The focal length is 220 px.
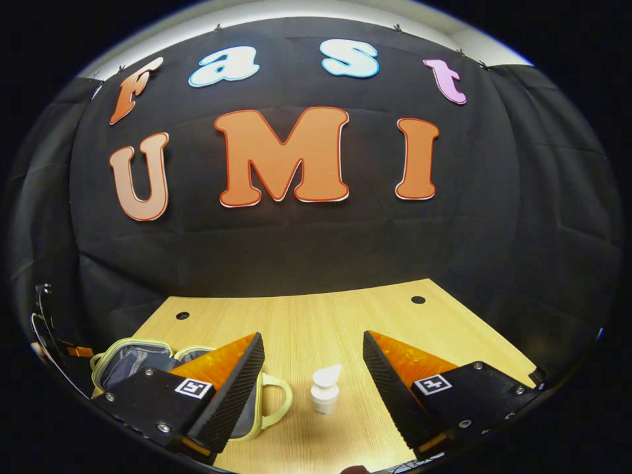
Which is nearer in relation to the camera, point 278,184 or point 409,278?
point 278,184

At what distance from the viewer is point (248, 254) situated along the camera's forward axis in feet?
2.184

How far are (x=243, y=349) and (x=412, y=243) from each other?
0.743 metres

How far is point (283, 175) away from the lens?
1.871 feet

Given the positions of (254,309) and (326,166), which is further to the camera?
(254,309)

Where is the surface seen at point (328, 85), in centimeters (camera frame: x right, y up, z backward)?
(4.4, 50.6, -47.5)

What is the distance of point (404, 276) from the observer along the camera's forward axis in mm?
801

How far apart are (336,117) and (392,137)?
0.622 feet

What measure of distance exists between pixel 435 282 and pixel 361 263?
0.426 m

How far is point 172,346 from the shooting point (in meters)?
0.448

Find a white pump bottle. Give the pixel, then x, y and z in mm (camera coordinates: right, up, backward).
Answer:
(324, 390), at (17, -259, -240)

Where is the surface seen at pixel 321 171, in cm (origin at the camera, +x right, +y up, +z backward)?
(1.7, 21.2, -58.1)

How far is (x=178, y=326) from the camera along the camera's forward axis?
550 millimetres

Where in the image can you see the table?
[306, 315]

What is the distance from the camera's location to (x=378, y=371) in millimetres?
105

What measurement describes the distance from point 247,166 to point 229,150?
0.260ft

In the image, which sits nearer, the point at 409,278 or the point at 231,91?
the point at 231,91

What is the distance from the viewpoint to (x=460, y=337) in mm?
458

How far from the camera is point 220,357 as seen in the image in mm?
102

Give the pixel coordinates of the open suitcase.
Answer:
(134, 362)
